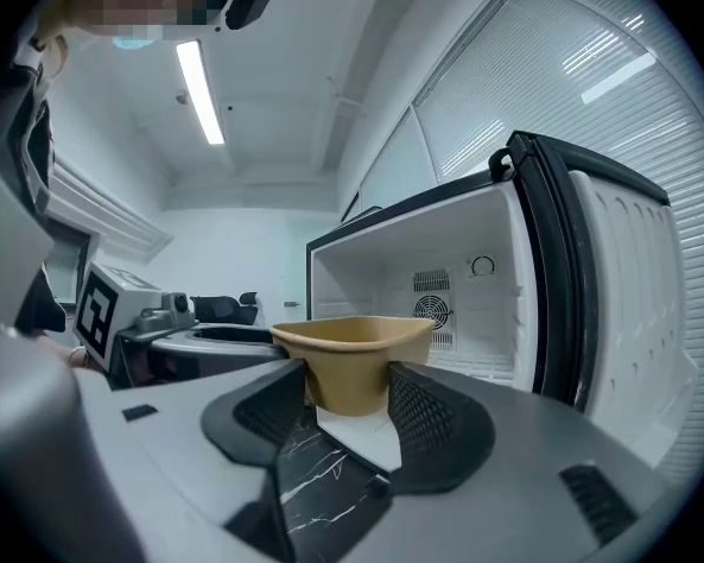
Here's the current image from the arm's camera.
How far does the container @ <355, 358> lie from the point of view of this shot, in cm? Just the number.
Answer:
9.3
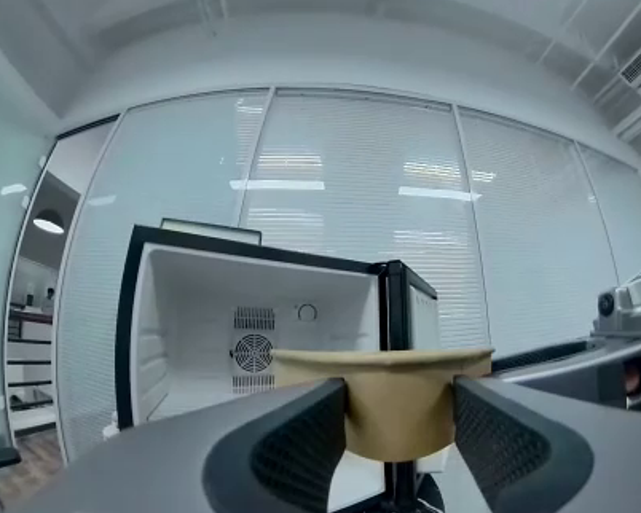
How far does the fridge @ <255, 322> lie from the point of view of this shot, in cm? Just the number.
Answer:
54.7
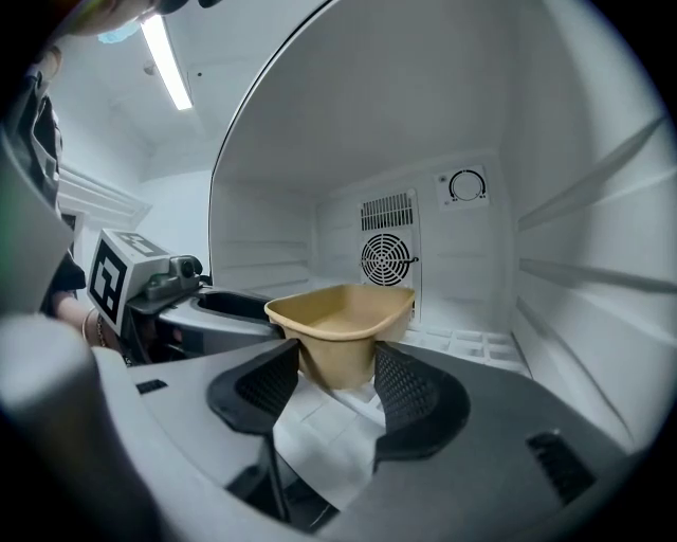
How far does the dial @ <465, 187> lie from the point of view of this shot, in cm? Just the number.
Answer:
15.8
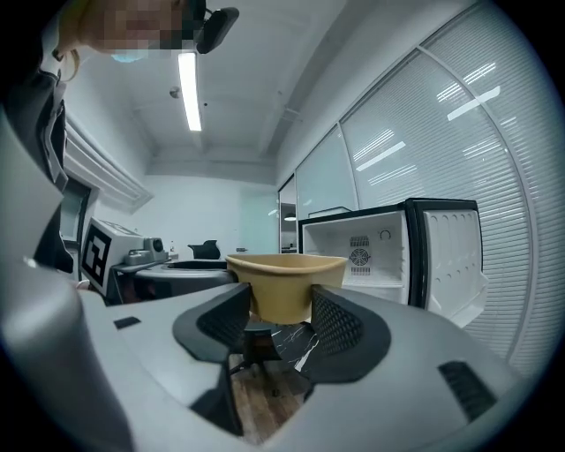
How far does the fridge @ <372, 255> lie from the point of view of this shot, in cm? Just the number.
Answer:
53.7
